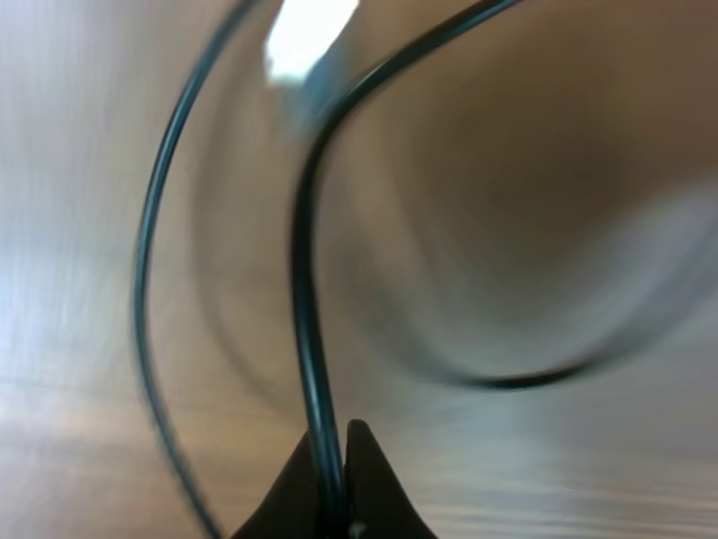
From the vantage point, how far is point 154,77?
118 millimetres

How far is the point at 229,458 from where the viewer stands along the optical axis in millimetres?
173

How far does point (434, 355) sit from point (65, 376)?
4.71 inches

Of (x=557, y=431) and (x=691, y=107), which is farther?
(x=557, y=431)

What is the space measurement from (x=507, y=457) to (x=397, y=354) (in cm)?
7.3

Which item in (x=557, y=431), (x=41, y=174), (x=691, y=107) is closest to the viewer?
(x=41, y=174)

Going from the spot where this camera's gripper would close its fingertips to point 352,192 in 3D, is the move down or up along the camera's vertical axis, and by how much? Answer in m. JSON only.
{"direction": "up", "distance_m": 0.056}

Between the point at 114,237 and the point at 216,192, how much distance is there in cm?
3.1

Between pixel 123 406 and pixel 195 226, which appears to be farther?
pixel 123 406

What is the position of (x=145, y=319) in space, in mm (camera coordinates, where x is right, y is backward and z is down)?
(-64, -145, 15)

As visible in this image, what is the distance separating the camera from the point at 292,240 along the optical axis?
0.464ft

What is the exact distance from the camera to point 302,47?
0.12 m

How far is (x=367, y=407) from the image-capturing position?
0.17 meters

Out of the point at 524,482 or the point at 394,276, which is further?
the point at 524,482

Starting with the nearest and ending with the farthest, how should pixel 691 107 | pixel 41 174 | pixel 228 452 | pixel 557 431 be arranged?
pixel 41 174, pixel 691 107, pixel 228 452, pixel 557 431

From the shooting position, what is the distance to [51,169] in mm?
123

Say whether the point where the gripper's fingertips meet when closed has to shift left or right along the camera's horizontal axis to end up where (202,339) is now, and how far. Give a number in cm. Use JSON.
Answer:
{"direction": "left", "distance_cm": 4.5}

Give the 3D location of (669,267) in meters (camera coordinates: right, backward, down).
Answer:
(0.106, -0.167, -0.001)

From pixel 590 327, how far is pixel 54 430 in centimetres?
18.6

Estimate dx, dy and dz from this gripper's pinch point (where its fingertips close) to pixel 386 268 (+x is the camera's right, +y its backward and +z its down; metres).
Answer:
(0.012, -0.055, -0.034)

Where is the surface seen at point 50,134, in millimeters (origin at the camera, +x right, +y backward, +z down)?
(-78, -119, -34)

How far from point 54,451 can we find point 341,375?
0.330ft

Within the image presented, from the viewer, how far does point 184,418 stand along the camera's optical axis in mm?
162

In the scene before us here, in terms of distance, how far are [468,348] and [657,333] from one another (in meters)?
0.07

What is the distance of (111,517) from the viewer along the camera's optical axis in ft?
0.58

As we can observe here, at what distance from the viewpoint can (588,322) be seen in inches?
6.78

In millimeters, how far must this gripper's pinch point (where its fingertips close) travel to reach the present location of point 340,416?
80
